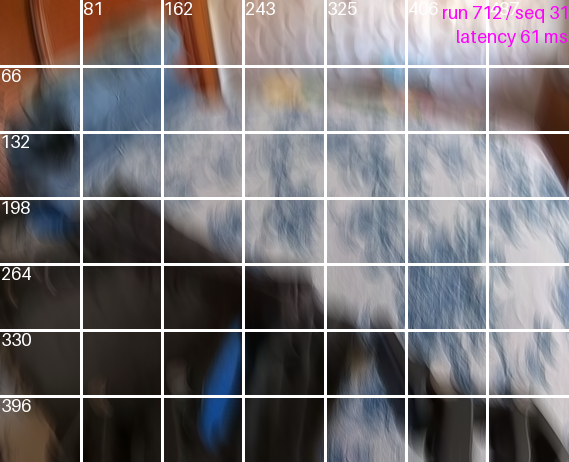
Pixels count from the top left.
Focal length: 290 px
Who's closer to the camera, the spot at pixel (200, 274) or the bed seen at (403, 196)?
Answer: spot at pixel (200, 274)
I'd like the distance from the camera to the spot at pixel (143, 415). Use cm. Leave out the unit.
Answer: 6.0
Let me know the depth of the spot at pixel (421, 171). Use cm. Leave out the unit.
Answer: 22.3
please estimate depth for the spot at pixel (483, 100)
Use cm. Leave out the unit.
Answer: 143.3
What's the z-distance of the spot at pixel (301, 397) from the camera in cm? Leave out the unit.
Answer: 10.5
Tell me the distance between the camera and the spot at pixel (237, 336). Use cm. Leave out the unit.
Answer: 10.3
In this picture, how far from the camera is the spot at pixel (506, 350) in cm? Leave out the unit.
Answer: 10.4
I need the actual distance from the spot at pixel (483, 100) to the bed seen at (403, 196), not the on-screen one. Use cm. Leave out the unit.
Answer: 191.4
